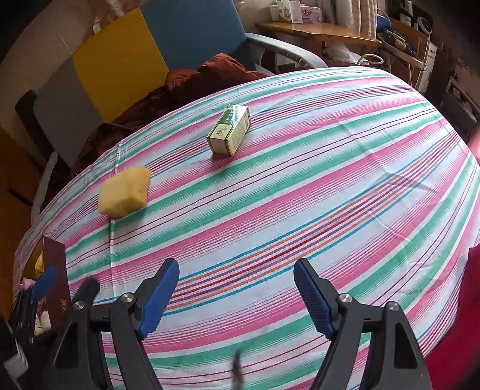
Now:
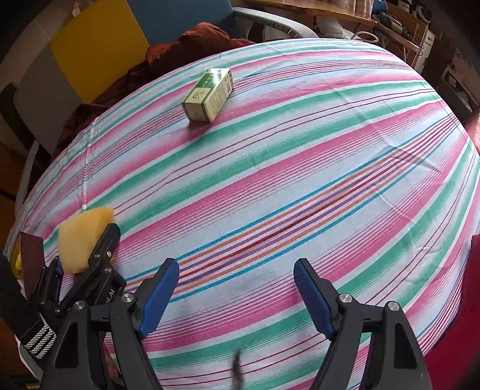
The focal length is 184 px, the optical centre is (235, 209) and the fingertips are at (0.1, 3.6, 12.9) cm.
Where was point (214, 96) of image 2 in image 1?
[235, 133]
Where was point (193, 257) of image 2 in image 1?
[216, 270]
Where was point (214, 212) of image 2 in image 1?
[235, 234]
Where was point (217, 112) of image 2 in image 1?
[237, 146]
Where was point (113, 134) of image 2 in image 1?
[141, 158]
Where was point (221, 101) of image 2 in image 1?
[240, 136]
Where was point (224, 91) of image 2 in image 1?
[243, 127]
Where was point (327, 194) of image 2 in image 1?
[329, 220]
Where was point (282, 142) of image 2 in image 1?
[293, 175]
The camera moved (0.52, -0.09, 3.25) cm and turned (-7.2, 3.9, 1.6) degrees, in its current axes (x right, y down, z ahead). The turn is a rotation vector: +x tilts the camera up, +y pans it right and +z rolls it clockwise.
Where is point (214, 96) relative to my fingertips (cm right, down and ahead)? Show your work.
Match in image 1: (235, 133)
Lens distortion: too large to triangulate
Estimated depth ≈ 17.1 cm
Right of the camera ≈ -2.3 cm
Down from the camera ≈ -12.1 cm
From the fingertips = (right, down, depth) − fingertips = (-2.3, -12.1, 17.1) − (0.1, 3.6, 12.9) = (-2.4, -15.7, 4.2) cm
If I closed now, would that point be between the fingertips? no
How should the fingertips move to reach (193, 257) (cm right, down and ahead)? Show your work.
Match in image 1: (216, 270)
Lens distortion: too large to triangulate
Estimated depth ≈ 14.4 cm
Right of the camera ≈ -3.5 cm
Down from the camera ≈ 3.9 cm
From the fingertips = (right, down, depth) − fingertips = (-3.5, 3.9, 14.4) − (0.1, 3.6, 12.9) = (-3.6, 0.3, 1.5) cm
If I closed now, would that point be between the fingertips? maybe
